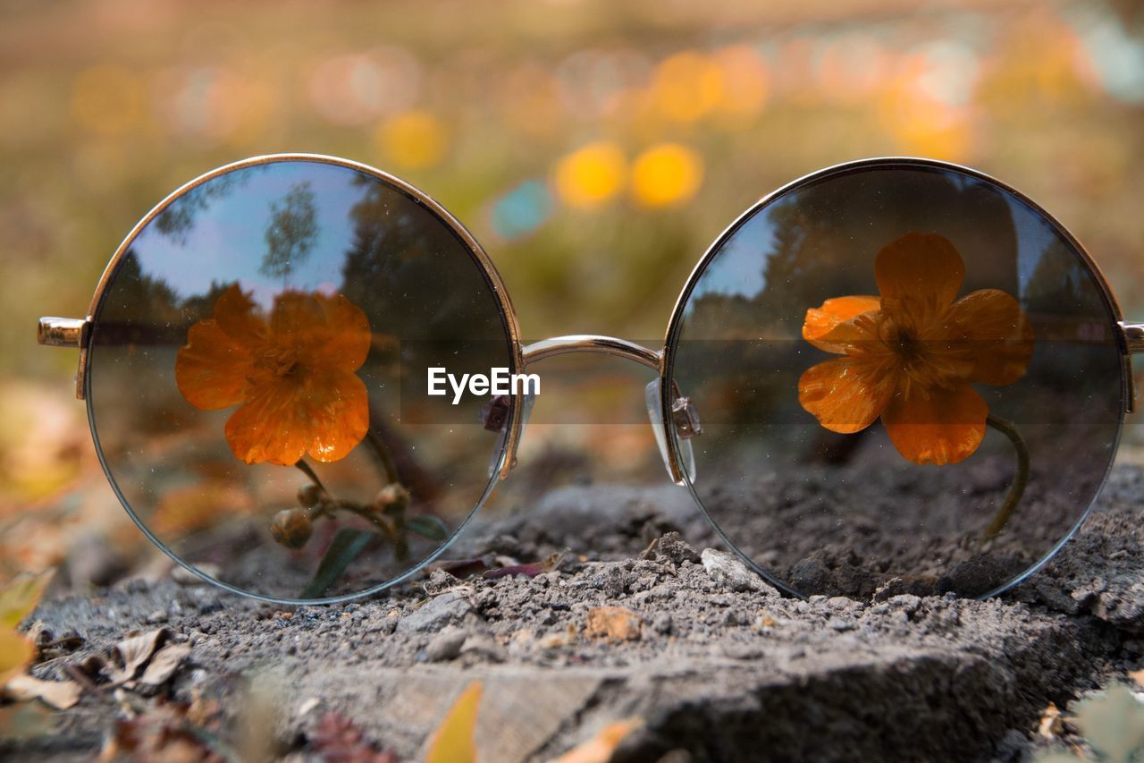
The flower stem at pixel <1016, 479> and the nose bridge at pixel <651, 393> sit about 4 centimetres from each other.
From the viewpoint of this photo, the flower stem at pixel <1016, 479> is 14 centimetres away.
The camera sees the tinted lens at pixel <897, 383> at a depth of 14 centimetres.
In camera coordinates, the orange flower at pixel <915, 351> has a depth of 14 centimetres.
